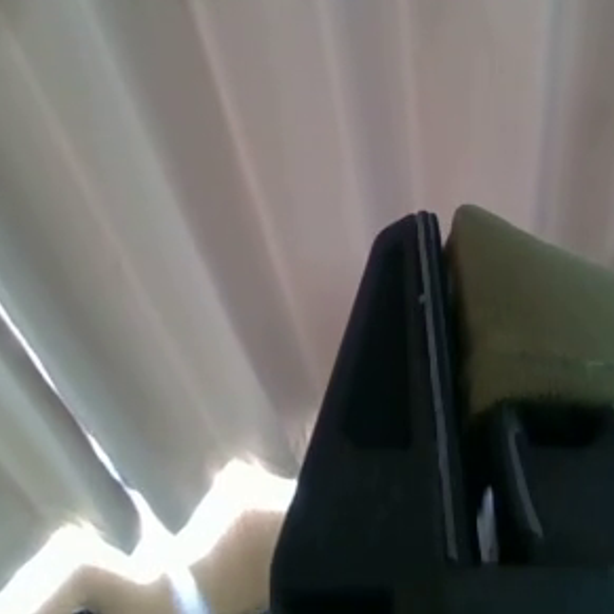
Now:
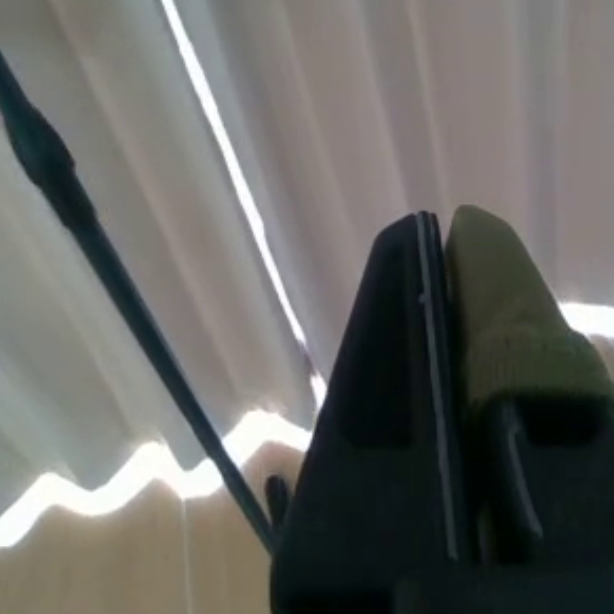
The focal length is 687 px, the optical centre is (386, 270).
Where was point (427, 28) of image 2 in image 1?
[230, 78]
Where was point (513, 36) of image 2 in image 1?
[340, 91]
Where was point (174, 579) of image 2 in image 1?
out of view
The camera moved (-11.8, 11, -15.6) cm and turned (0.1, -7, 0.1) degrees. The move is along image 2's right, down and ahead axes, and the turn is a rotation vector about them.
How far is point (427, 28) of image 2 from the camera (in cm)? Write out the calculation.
In image 1: (230, 78)
Lens distortion: small
With the camera's turn undone = (230, 78) rotated by (-0.1, 7, -0.1) degrees = (316, 83)
Disparity in x = 316 − 427 = -111 px
Pixels from centre = 316 − 386 = -70 px
Depth = (focal length × move right − pixels from centre × move ahead) ÷ disparity = (687 × (-11.8) − (-70) × (-15.6)) ÷ (-111) = (-8106.6 − 1092) ÷ (-111) = -9198.6 ÷ (-111) = 82.9 cm
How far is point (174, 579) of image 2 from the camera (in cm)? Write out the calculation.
In image 1: out of view, so can't triangulate
Depth ≈ 105.4 cm
